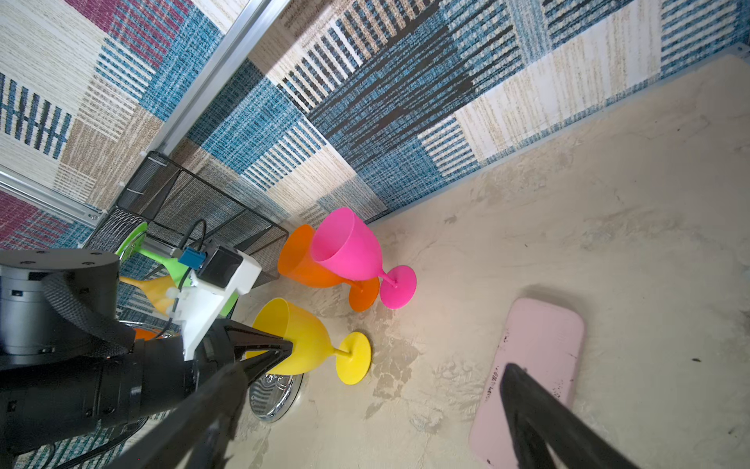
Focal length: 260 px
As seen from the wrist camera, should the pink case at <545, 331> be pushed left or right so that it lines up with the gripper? left
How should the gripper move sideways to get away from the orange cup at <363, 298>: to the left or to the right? right
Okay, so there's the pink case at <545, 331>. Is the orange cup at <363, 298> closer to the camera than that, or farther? farther
